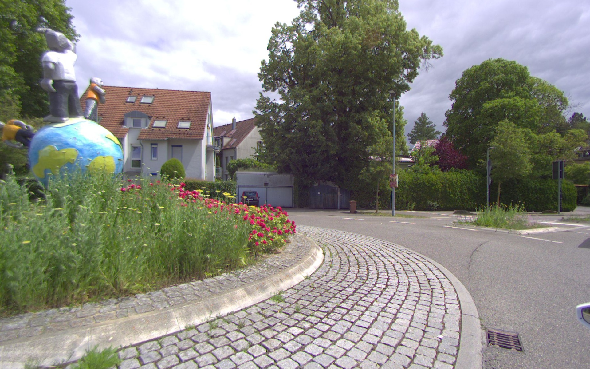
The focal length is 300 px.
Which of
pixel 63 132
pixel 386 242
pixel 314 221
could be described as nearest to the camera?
pixel 63 132

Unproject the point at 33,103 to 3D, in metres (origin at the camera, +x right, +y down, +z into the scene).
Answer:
(-25.93, -7.89, 29.77)

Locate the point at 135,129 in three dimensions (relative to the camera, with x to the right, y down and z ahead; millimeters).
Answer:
(-15426, -5205, 28934)

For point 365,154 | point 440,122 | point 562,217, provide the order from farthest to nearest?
1. point 440,122
2. point 365,154
3. point 562,217

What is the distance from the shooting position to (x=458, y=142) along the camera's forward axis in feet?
111

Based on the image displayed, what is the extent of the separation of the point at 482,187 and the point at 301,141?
18.1 m

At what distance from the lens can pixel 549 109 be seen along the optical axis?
31724 millimetres

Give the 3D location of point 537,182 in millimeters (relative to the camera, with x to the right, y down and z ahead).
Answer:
(24216, -452, 30460)

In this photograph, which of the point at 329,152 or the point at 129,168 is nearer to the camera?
the point at 329,152

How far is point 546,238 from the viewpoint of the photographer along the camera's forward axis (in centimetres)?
1014

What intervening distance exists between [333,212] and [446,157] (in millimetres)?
16071

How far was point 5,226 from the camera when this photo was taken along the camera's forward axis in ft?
11.6

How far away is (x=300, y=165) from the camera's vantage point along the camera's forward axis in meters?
25.4

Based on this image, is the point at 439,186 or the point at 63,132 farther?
the point at 439,186

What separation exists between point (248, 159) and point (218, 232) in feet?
119

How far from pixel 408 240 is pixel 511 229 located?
5.78 meters

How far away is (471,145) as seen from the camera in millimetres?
31958

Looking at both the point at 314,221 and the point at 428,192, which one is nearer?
the point at 314,221

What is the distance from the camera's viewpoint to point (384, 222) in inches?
577

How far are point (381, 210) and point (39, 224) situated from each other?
2222 cm

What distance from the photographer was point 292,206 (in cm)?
2651

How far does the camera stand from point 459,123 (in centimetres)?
3316

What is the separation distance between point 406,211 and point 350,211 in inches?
189
